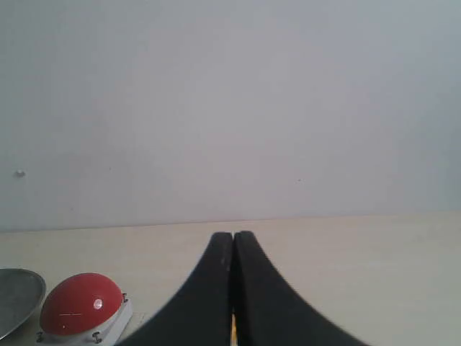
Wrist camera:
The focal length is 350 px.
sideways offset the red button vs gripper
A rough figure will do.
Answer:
17cm to the left
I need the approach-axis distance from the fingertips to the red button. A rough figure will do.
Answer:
22cm
